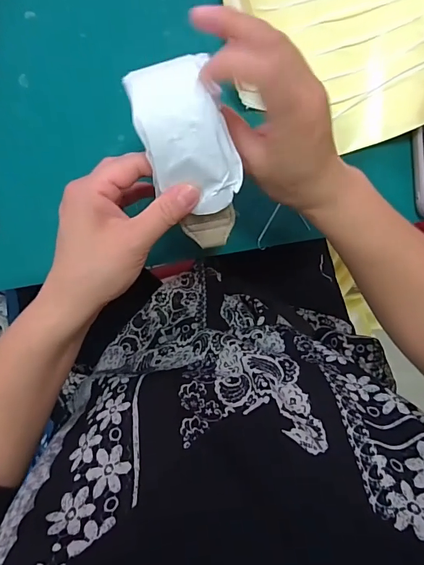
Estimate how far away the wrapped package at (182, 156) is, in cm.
26.9
